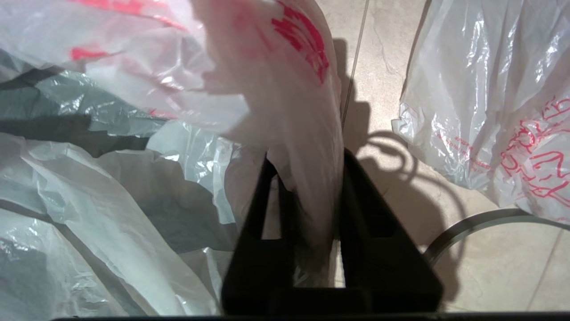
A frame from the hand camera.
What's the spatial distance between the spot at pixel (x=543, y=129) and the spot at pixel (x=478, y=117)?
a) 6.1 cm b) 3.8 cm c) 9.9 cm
a) 6.1 cm
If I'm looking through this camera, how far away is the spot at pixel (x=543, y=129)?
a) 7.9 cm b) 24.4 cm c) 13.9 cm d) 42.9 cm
b) 24.4 cm
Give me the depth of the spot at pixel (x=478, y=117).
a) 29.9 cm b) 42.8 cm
a) 29.9 cm
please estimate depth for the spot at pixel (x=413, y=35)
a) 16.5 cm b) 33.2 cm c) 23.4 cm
b) 33.2 cm
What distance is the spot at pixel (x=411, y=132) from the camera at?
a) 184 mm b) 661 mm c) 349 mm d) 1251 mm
c) 349 mm
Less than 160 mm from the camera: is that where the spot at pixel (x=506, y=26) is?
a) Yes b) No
b) No
